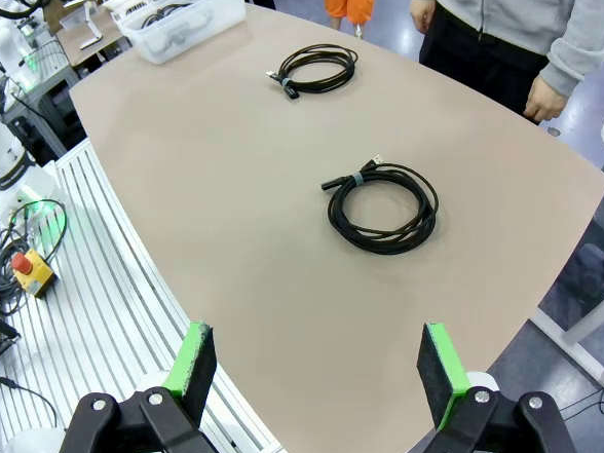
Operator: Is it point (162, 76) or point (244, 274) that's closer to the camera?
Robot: Point (244, 274).
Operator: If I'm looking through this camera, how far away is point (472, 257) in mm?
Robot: Approx. 416 mm.
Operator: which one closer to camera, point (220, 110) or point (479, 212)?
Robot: Point (479, 212).
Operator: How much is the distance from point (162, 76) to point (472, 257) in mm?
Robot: Approx. 779 mm.
